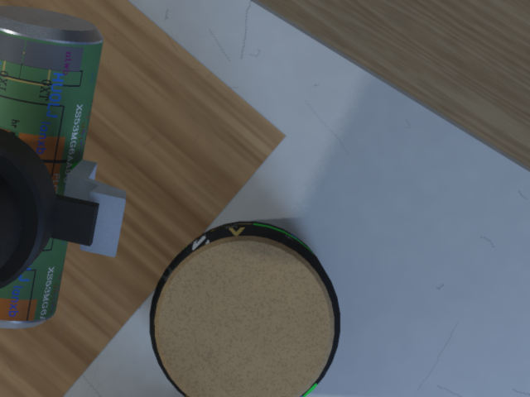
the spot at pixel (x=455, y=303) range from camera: 38 inches
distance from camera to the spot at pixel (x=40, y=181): 29 inches
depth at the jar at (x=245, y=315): 33 inches
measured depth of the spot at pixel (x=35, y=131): 31 inches
